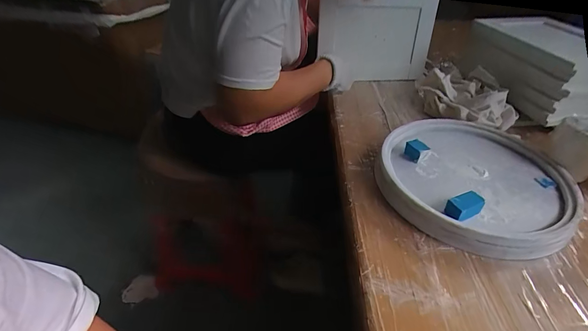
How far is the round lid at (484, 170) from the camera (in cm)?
53.5
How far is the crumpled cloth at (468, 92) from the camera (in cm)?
69.9
